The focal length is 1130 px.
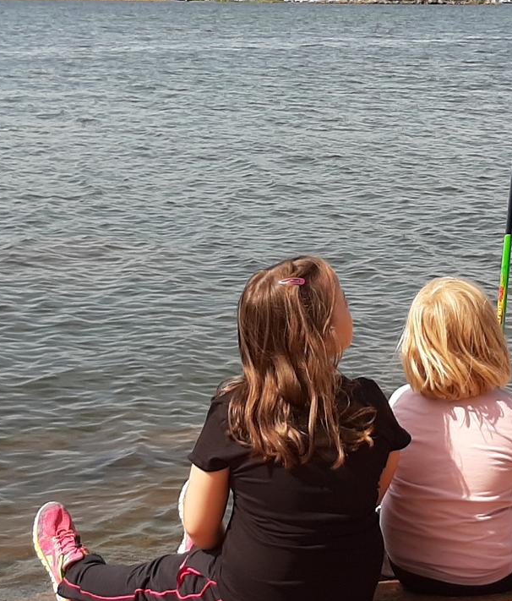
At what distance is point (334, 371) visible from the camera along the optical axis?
3.65m

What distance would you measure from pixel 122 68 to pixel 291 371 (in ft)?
132

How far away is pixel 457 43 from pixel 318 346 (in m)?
62.3

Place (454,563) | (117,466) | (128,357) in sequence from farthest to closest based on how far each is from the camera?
(128,357)
(117,466)
(454,563)

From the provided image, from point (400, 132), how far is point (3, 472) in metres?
18.2

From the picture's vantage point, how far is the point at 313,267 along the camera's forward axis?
11.7ft

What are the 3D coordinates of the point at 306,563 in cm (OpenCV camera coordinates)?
(16, 86, 376)

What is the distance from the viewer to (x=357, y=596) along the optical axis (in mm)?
3965

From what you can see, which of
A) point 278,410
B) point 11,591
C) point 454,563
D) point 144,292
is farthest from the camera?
point 144,292

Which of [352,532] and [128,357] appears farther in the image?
[128,357]

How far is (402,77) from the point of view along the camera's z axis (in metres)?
39.2

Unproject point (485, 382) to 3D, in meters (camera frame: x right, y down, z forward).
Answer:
(0.79, 0.28, 3.98)

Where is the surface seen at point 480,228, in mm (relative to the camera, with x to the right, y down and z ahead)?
(2864, -921, 14611)

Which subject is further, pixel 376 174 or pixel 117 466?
pixel 376 174

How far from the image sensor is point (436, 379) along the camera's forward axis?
3.98m

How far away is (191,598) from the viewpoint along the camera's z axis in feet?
13.3

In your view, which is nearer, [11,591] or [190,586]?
[190,586]

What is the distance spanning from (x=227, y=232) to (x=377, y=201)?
3104 mm

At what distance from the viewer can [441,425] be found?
4044 mm

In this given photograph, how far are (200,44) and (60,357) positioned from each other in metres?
52.8

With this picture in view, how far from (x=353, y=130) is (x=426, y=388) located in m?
20.8

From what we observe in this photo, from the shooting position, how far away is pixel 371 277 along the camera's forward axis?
1204 cm

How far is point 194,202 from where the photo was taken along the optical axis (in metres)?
16.1
